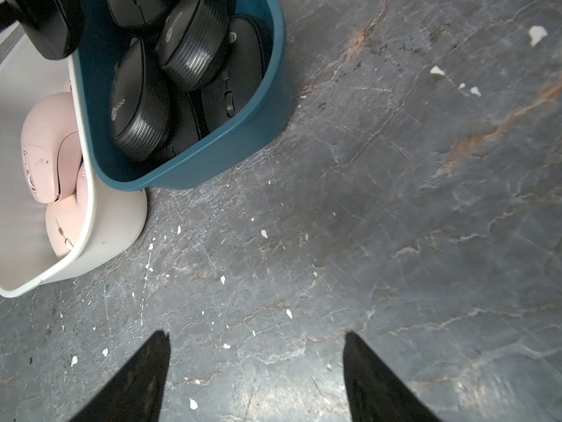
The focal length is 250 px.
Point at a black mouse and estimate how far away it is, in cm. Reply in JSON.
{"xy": [140, 102], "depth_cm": 17.3}
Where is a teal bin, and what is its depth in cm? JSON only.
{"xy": [269, 121], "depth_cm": 16.0}
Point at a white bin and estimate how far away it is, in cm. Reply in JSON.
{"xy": [26, 265], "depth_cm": 25.1}
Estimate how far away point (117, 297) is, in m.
0.250
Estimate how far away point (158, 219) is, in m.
0.240
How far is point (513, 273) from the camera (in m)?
0.134
